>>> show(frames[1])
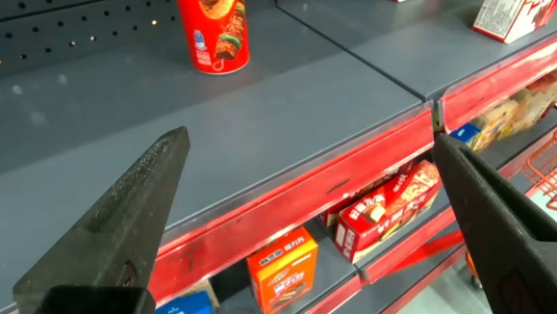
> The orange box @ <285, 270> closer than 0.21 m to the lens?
No.
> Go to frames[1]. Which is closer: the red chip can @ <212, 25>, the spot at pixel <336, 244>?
It looks like the red chip can @ <212, 25> is nearer.
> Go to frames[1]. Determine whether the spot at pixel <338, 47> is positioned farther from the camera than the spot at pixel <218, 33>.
Yes.
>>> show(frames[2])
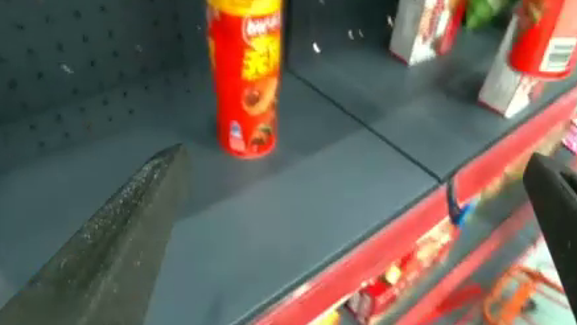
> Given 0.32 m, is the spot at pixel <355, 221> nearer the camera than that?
No.
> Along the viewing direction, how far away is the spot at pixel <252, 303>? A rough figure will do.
0.37 m or so.
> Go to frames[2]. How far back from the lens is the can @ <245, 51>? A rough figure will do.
The camera is 0.42 m from the can @ <245, 51>.
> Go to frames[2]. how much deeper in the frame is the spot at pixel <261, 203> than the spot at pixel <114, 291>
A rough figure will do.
Something like 0.37 m.
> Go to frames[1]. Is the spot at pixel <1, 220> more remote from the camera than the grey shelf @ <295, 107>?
No.
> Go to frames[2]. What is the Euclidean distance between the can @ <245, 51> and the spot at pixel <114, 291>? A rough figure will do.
Close to 0.36 m.
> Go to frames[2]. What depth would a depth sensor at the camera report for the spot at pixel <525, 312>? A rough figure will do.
It's about 1.30 m away.
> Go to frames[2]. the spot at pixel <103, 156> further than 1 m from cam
No.
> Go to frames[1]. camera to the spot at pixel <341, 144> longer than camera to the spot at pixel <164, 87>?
No.
